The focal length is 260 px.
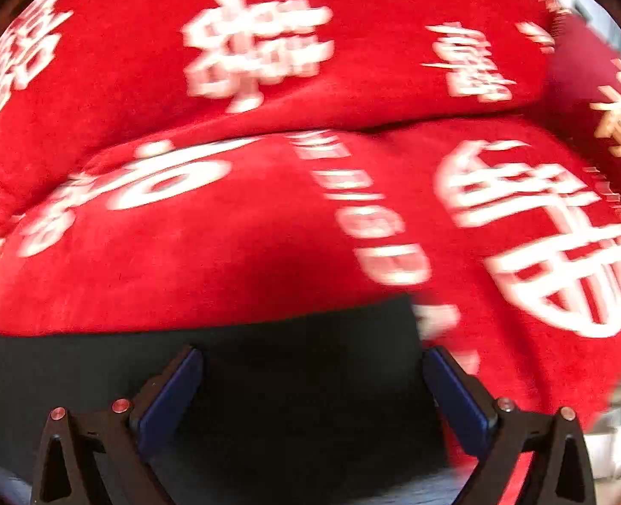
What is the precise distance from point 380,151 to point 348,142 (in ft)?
0.102

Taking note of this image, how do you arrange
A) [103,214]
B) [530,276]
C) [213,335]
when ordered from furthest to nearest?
[103,214], [530,276], [213,335]

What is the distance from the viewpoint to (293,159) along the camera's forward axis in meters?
0.212

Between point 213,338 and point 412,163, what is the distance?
21.0 centimetres

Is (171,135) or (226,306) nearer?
(226,306)

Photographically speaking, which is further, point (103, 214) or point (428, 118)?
point (428, 118)

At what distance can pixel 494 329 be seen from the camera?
0.407ft

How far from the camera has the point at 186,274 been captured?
144mm

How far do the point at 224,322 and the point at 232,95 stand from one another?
0.917 ft

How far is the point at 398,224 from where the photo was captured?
0.550 feet

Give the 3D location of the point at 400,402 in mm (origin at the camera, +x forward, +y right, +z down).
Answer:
(102, 41, 68)

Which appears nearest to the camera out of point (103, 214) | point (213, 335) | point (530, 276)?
point (213, 335)

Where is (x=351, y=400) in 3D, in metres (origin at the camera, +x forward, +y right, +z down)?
(0.103, 0.018, 0.066)

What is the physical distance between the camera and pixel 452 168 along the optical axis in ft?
0.706

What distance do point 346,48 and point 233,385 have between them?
1.140 feet

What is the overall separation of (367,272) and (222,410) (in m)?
0.104

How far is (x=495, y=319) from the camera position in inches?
5.05

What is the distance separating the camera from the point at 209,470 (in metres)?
0.082

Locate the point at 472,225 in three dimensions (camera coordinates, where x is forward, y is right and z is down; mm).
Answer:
(172, 123, -23)

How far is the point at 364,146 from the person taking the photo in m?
0.229

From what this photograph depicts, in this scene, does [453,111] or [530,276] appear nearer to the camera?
[530,276]

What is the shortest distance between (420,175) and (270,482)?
236 millimetres

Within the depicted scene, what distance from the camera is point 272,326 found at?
123mm
